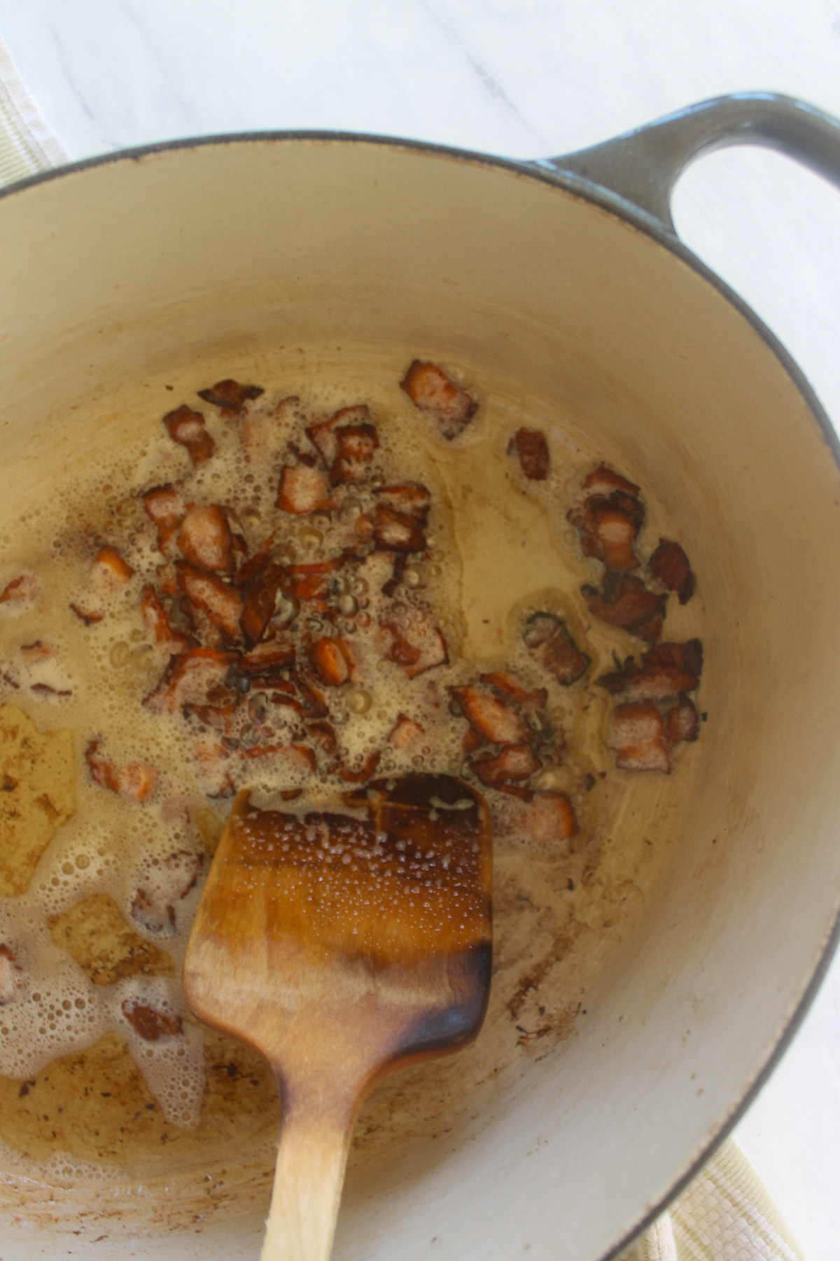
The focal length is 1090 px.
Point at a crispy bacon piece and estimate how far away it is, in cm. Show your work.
Position in the image: (658, 672)
Edges: (601, 686), (701, 658)
Size in the image = sqrt((701 - 601)^2 + (686 - 658)^2) = 104 px
Real size ≈ 2.4 cm
Distance from the camera = focal length * real size / size in the image = 1090 * 2.4 / 104 = 25.2 cm
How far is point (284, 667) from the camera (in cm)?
25.4
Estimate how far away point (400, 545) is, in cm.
25.3
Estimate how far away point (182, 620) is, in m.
0.257
